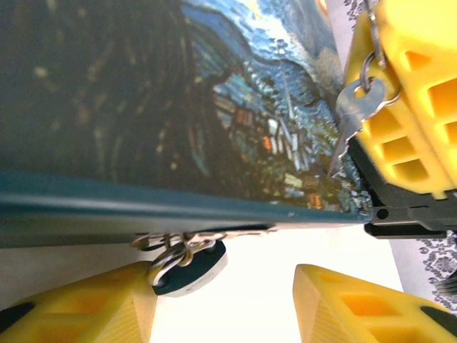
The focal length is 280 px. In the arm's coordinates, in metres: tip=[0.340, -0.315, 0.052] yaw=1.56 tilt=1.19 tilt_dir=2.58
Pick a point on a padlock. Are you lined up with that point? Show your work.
Padlock: pixel (191, 263)
Going straight down, the gripper lands at: (217, 276)
Error right in the picture ≈ -0.008 m
Error up in the picture ≈ 0.003 m
Picture right, in the arm's axes = (cos(yaw), sin(yaw)) = (cos(1.56), sin(1.56)) = (0.011, 1.000)
Picture up, in the arm's axes = (-sin(yaw), cos(yaw)) = (-1.000, 0.011)
Move = error right × picture right + error up × picture up = -0.008 × (0.011, 1.000) + 0.003 × (-1.000, 0.011) = (-0.003, -0.008) m
Target = tip + move = (0.340, -0.315) + (-0.003, -0.008) = (0.337, -0.323) m
Distance to move = √((-0.003)² + (-0.008)²) = 0.009 m
Lined up (within 0.02 m)? 0.009 < 0.02, so yes
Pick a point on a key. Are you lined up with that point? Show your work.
Key: pixel (351, 118)
Going straight down, the gripper lands at: (217, 276)
Error right in the picture ≈ 0.002 m
Error up in the picture ≈ 0.044 m
Picture right, in the arm's axes = (cos(yaw), sin(yaw)) = (cos(1.56), sin(1.56)) = (0.011, 1.000)
Picture up, in the arm's axes = (-sin(yaw), cos(yaw)) = (-1.000, 0.011)
Move = error right × picture right + error up × picture up = 0.002 × (0.011, 1.000) + 0.044 × (-1.000, 0.011) = (-0.044, 0.002) m
Target = tip + move = (0.340, -0.315) + (-0.044, 0.002) = (0.296, -0.313) m
Distance to move = √((-0.044)² + 0.002²) = 0.044 m
Lined up (within 0.02 m)? 0.044 ≥ 0.02, so no
